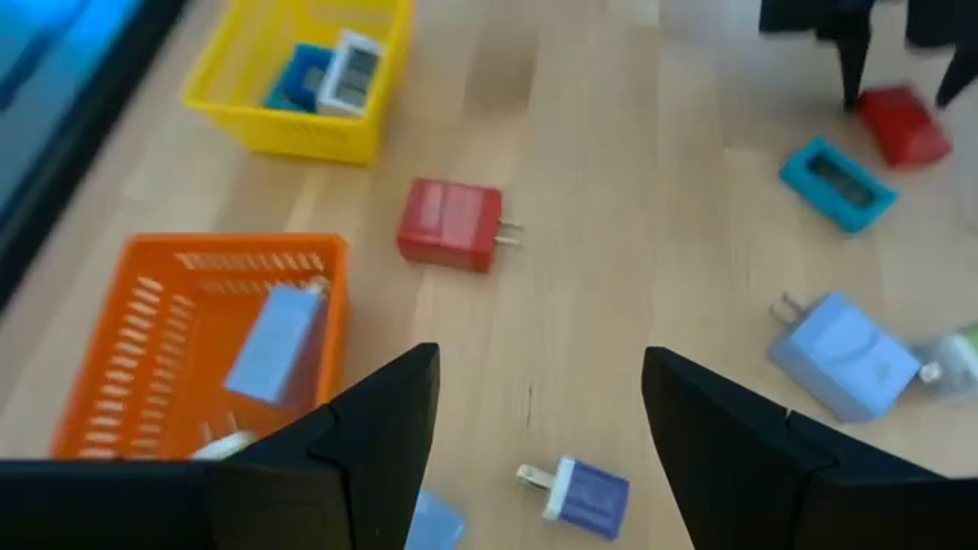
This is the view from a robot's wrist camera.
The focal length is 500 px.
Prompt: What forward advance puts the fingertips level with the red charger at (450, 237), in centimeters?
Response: 18.0 cm.

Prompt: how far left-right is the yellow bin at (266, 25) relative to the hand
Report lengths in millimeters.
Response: Left 175 mm.

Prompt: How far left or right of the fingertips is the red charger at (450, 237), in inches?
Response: Left 1.4 in.

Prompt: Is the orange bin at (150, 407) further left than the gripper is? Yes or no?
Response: Yes.

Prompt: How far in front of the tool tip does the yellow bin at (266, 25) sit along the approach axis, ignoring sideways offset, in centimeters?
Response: 29.7 cm.

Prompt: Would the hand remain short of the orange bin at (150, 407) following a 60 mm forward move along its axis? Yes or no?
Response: Yes.

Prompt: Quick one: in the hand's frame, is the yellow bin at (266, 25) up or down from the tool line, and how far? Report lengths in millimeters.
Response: Up 108 mm.

